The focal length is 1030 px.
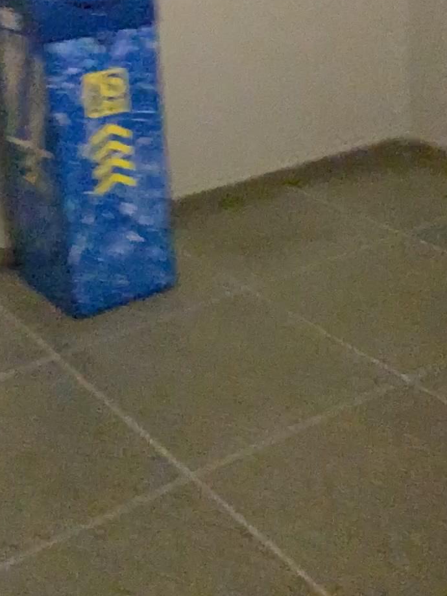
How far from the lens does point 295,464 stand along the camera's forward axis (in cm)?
242

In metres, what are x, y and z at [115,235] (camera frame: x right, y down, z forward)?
(-0.33, -0.19, 3.17)

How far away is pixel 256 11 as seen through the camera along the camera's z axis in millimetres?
3723

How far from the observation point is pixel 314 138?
158 inches

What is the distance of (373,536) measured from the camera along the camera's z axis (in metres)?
2.18

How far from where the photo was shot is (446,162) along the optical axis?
418cm

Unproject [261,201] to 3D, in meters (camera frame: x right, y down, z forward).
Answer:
(0.15, -0.37, 3.91)

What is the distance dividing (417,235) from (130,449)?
4.91 ft

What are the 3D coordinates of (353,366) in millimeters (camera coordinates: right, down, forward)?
(353, 185, 2800)

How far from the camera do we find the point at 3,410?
269 cm

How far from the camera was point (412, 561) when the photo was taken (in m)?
2.10

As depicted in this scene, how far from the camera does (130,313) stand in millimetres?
3160

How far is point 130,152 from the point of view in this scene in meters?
3.09
